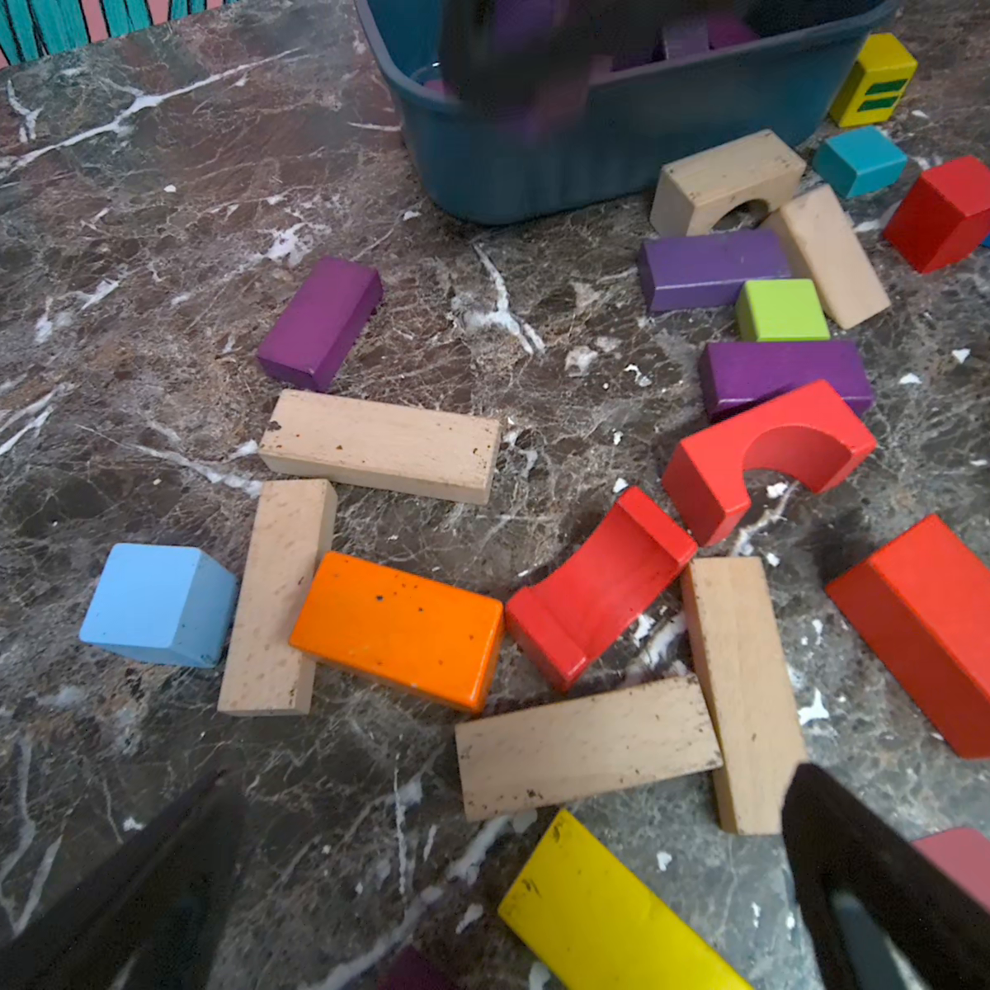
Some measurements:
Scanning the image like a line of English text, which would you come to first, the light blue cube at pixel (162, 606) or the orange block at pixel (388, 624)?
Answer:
The light blue cube
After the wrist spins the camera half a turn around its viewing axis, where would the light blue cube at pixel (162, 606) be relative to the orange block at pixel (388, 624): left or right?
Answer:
Right
